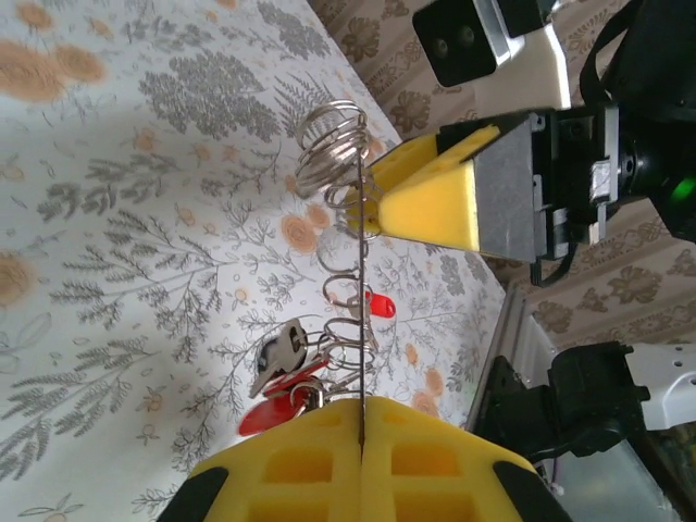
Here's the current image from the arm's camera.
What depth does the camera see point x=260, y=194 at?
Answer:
Around 37.0 centimetres
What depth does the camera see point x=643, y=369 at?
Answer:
Around 37.7 centimetres
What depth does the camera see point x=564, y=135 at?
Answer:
Around 18.4 centimetres
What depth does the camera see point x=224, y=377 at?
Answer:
Around 26.7 centimetres
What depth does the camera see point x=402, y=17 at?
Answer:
Around 64.6 centimetres
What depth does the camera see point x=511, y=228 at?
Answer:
Around 16.9 centimetres
